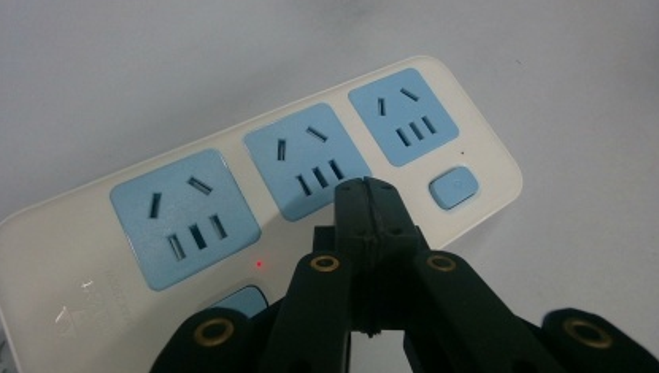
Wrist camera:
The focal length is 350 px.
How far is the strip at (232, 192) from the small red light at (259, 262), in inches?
That's roughly 0.9 inches.
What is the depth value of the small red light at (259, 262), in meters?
The depth is 0.103 meters.
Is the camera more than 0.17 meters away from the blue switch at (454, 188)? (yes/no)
No.
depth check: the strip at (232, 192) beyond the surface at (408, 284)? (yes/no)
Yes.
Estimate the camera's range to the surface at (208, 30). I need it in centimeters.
About 16.4 centimeters.
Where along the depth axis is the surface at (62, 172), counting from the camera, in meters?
Looks like 0.130 meters.
